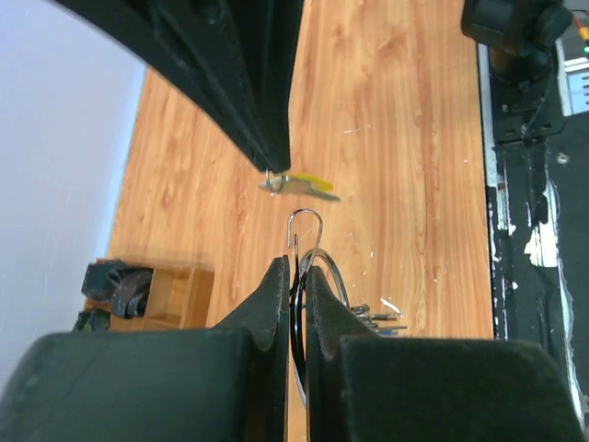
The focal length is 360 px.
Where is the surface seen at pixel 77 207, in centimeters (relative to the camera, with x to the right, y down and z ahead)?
(-45.0, -3.4, 72.1)

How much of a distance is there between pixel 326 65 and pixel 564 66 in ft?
1.079

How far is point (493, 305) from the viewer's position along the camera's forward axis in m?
0.392

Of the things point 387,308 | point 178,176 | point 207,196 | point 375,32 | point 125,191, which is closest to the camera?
point 387,308

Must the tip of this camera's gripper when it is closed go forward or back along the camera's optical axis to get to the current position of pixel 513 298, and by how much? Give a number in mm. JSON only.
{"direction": "forward", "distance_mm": 234}

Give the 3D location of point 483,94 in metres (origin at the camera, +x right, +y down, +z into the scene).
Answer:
(0.234, -0.166, 0.455)

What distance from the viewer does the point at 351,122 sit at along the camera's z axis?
21.30 inches

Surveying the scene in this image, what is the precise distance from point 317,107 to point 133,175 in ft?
1.446

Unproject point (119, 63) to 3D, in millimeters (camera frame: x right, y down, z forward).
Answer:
(-418, -372, 821)

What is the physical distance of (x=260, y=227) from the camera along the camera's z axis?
57.1 centimetres

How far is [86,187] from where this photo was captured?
738 millimetres

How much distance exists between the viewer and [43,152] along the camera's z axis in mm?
672

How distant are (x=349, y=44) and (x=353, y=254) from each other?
347mm

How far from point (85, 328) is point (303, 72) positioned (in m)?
0.566

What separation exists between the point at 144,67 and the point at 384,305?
0.809 meters

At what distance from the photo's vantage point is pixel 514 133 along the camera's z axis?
422 mm

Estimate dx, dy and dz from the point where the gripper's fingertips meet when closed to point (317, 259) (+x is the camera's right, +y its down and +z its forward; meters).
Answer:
(0.025, 0.030, 0.355)

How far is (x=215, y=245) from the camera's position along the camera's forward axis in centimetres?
60.6

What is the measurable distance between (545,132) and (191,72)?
429 millimetres

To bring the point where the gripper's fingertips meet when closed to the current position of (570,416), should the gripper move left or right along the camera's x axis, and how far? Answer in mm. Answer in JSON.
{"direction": "right", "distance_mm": 23}

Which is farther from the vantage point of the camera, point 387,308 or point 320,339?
point 387,308

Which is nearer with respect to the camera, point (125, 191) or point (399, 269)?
point (399, 269)

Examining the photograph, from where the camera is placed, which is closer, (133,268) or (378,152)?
(378,152)

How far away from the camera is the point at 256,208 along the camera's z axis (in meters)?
0.585

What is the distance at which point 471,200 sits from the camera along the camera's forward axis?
430mm

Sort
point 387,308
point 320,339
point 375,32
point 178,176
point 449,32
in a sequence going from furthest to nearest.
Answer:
point 178,176 > point 375,32 > point 449,32 > point 387,308 > point 320,339

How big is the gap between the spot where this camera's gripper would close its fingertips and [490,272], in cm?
33.4
